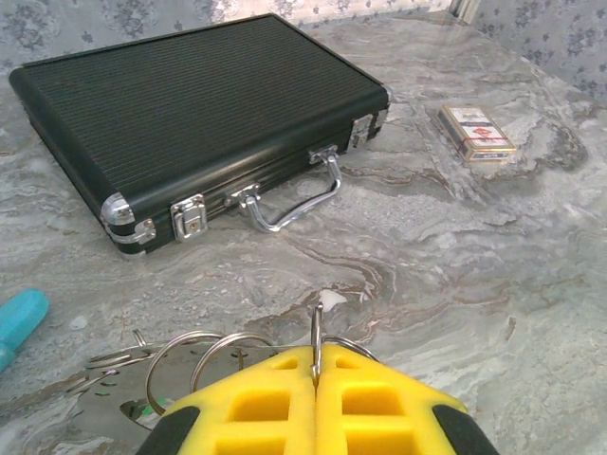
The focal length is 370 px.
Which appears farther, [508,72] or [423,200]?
[508,72]

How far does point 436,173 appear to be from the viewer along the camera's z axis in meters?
0.41

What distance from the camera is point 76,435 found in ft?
0.70

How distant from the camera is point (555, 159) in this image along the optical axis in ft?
1.51

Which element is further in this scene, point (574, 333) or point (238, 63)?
point (238, 63)

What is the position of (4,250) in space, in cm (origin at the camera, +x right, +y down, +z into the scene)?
(-23.1, 1.7, 27.9)

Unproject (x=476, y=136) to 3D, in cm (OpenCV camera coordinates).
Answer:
(19.8, -10.8, 43.4)

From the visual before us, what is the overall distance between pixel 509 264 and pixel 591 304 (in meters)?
0.07

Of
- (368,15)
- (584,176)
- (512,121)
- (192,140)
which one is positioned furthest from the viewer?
(368,15)

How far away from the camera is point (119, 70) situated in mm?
334

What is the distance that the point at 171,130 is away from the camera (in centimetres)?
29.3

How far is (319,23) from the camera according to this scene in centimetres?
62.0

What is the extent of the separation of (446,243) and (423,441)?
0.31 m

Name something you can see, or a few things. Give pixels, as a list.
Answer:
- keyring [316,323]

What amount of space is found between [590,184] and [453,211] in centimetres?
20.2

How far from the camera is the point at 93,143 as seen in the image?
0.889ft

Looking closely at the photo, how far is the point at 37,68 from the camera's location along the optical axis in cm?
31.8

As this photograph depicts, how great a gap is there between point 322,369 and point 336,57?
0.40m
